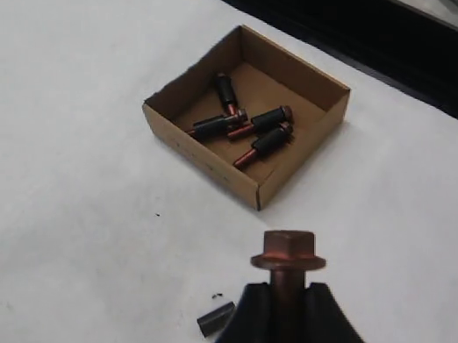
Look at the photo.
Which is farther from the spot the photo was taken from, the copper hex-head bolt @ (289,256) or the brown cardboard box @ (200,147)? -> the brown cardboard box
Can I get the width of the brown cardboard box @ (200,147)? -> 15.7 centimetres
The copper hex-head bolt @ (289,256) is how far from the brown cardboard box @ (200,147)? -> 30.9 centimetres
